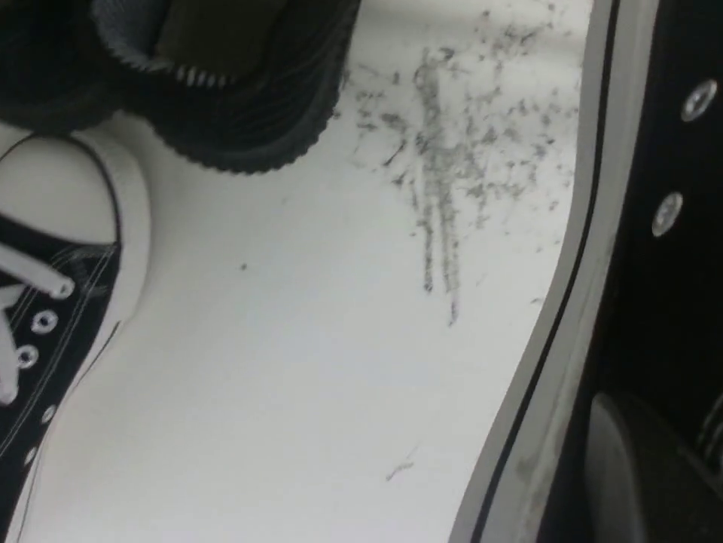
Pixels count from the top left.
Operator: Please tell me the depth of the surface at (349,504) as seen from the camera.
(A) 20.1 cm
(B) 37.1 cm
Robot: B
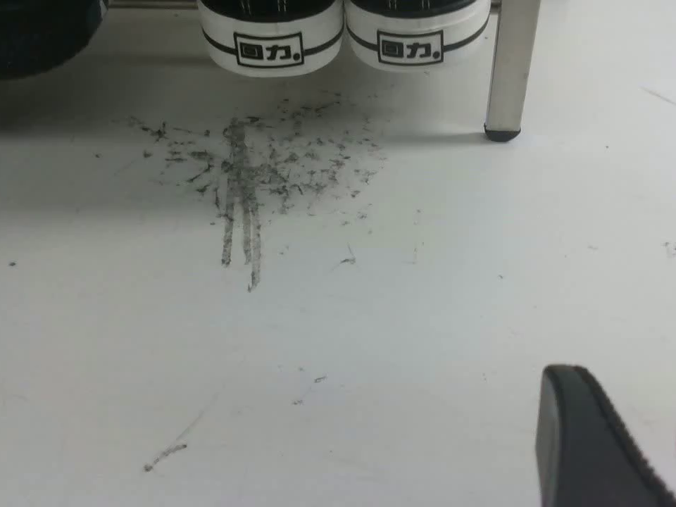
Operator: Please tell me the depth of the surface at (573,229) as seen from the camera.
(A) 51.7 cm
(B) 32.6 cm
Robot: B
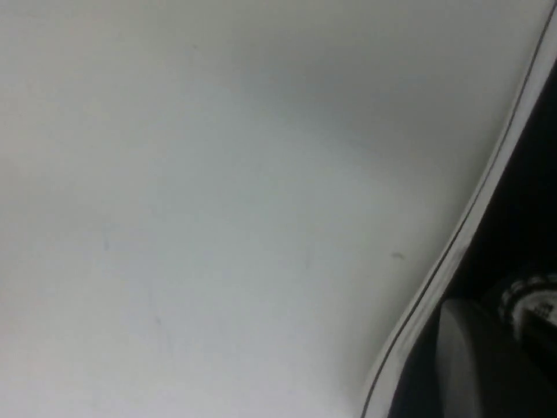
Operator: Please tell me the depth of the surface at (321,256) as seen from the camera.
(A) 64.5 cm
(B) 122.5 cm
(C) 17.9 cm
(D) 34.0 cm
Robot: C
